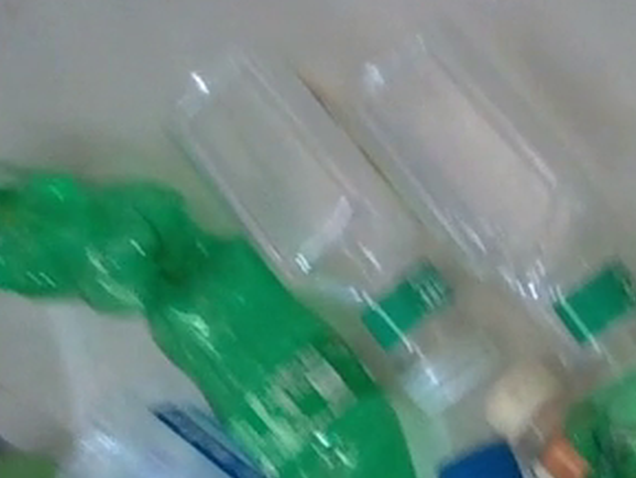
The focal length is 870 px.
Quick one: the spot at (x=82, y=36) nearer the lens than the spot at (x=551, y=7)? True or false?
False

Check: the spot at (x=509, y=476) nearer than 20 cm to camera? True or false?
False

hey which is further back, the spot at (x=359, y=71) or the spot at (x=423, y=397)
The spot at (x=359, y=71)

What's the depth to the spot at (x=342, y=142) (centimeters)?
33.6 cm

